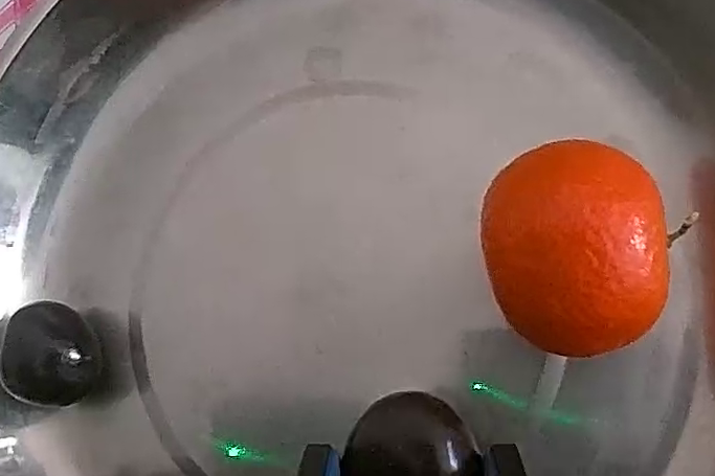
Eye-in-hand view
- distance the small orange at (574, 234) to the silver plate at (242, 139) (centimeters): 10
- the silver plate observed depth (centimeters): 16
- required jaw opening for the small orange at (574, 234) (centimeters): 3
